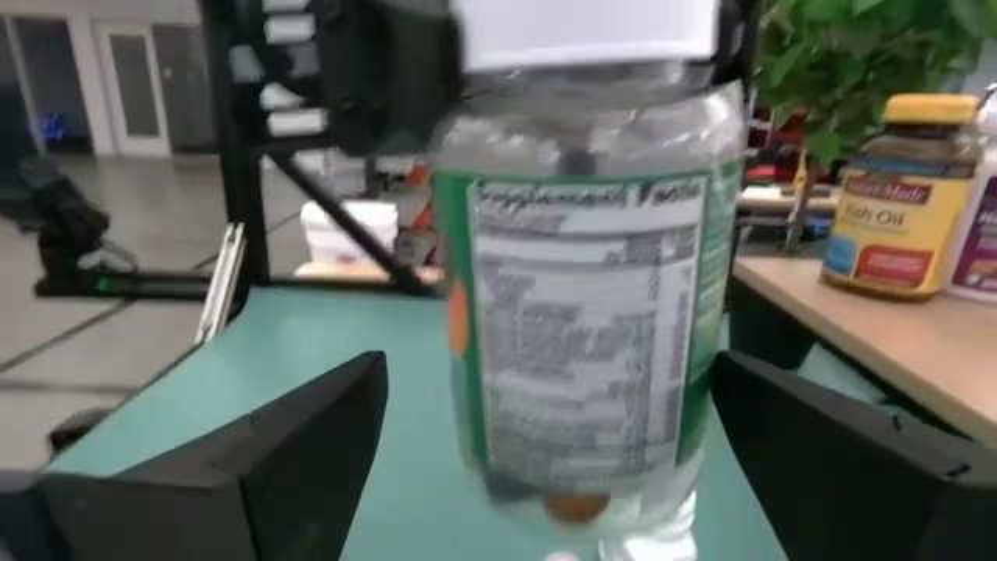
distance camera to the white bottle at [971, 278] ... 35 cm
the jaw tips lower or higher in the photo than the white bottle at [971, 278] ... lower
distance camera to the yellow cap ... 34 cm
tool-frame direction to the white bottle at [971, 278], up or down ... down
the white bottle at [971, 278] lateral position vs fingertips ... 32 cm to the right
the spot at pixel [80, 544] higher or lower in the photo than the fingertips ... lower
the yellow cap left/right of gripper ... right
